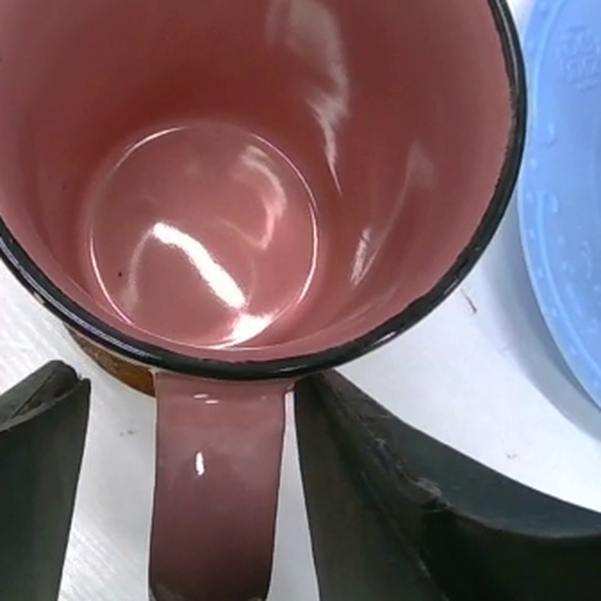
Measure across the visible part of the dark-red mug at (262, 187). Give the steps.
Real size ≈ 7.9 cm
Opposite edges: (35, 294), (521, 67)
Size in the image = √((521 − 35)² + (294 − 67)²) = 536 px
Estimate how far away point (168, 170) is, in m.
0.168
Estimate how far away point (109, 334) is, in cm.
9.5
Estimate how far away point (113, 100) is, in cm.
14.8
